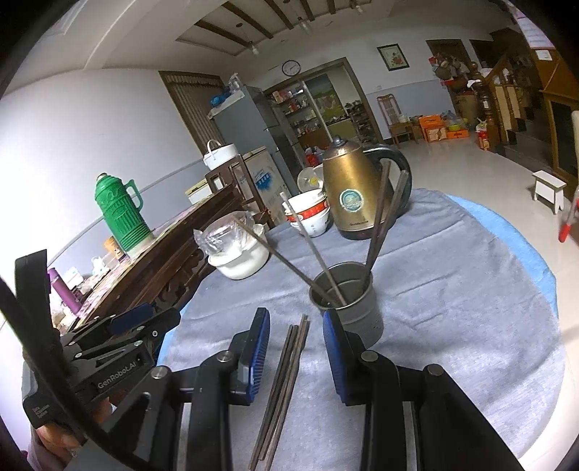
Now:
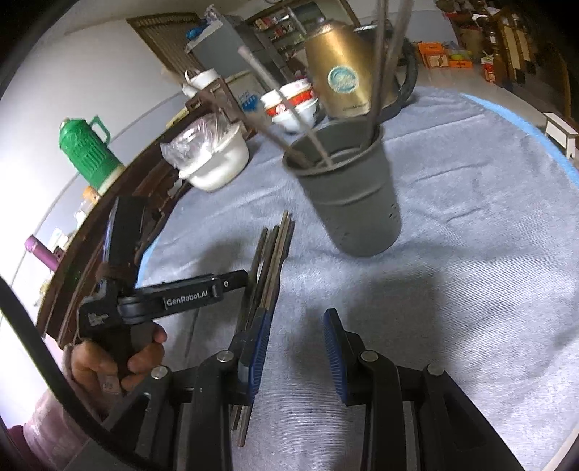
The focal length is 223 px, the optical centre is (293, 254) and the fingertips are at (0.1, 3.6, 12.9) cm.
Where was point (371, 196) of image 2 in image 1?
[364, 318]
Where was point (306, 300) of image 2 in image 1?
[318, 378]
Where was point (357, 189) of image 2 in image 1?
[355, 316]
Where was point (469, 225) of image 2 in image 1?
[430, 327]
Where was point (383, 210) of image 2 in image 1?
[370, 324]
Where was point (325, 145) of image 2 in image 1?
[336, 279]
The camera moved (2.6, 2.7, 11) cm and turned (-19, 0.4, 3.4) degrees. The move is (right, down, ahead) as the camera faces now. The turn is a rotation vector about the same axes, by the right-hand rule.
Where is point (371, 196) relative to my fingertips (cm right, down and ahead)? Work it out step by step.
Match in image 1: (364, 318)
Lens distortion: too large to triangulate
Estimated depth ≈ 14.2 cm
Right of the camera ≈ 5.3 cm
Down from the camera ≈ -4.0 cm
From the fingertips = (right, down, depth) − fingertips = (5.3, -4.0, 14.2) − (0.1, 3.6, 12.9) = (5.2, -7.6, 1.3) cm
Between the fingers? no
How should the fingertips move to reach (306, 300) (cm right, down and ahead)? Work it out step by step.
Match in image 1: (318, 378)
Lens distortion: too large to triangulate
Estimated depth ≈ 19.4 cm
Right of the camera = (x − centre x) × depth ÷ focal length = (306 − 293) × 19.4 ÷ 223 = 1.1 cm
Down from the camera = (y − centre y) × depth ÷ focal length = (300 − 254) × 19.4 ÷ 223 = 4.0 cm
From the fingertips = (right, down, depth) − fingertips = (1.1, 4.0, 19.4) − (0.1, 3.6, 12.9) = (1.0, 0.4, 6.5) cm
Between the fingers? no
